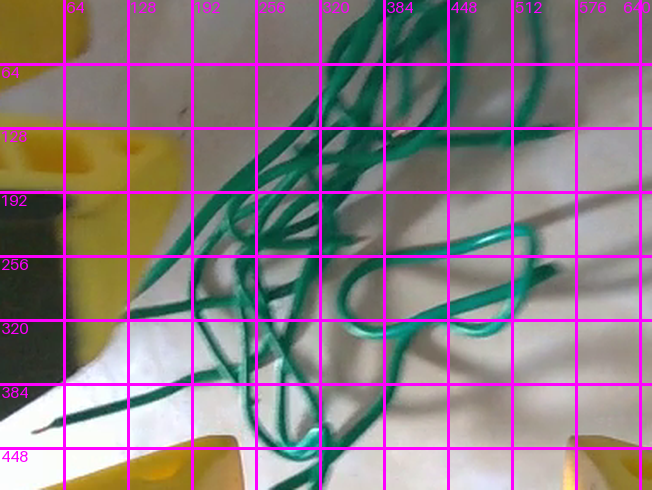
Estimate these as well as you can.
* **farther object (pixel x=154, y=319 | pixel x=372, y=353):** pixel x=154, y=319
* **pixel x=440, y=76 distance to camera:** 6.1 inches
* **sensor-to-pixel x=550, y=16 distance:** 5.6 inches
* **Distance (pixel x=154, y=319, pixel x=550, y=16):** 5.2 inches
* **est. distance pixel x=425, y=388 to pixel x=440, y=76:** 2.9 inches
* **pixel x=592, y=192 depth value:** 5.5 inches
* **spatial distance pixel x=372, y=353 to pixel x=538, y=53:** 3.2 inches
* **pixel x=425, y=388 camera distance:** 6.3 inches
